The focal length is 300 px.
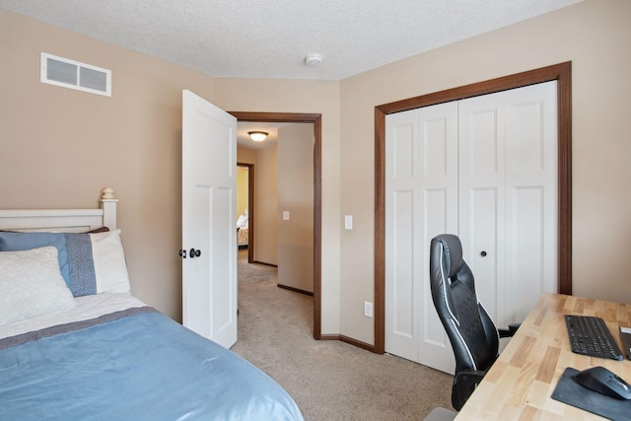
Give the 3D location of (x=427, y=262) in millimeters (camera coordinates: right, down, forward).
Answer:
(877, 410, 2365)

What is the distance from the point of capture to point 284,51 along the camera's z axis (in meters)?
2.33

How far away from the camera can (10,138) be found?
187 centimetres

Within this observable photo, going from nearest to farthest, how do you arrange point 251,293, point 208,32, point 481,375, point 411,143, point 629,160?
point 481,375 < point 629,160 < point 208,32 < point 411,143 < point 251,293

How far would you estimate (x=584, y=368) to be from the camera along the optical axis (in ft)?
2.98

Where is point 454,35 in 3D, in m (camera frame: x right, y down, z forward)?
(0.97, -1.22, 2.10)

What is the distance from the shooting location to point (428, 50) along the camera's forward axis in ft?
7.59

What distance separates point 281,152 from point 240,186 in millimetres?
4656

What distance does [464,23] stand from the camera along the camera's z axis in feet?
6.45

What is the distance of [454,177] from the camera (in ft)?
7.32

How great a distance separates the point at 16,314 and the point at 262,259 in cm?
512

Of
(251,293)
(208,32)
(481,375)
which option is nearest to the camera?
(481,375)

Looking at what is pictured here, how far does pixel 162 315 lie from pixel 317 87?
231 cm

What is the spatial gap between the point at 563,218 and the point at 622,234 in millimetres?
264

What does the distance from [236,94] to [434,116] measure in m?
1.78

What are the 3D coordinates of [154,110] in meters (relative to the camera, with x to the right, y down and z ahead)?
(-1.33, -0.82, 2.49)

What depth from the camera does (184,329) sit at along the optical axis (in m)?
1.28

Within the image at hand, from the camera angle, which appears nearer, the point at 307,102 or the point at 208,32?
the point at 208,32

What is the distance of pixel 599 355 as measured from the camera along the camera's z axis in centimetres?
98

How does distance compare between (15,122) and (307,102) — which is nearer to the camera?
(15,122)

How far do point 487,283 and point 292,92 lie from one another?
2274 millimetres

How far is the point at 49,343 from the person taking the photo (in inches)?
44.5

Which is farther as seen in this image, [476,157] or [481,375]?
[476,157]
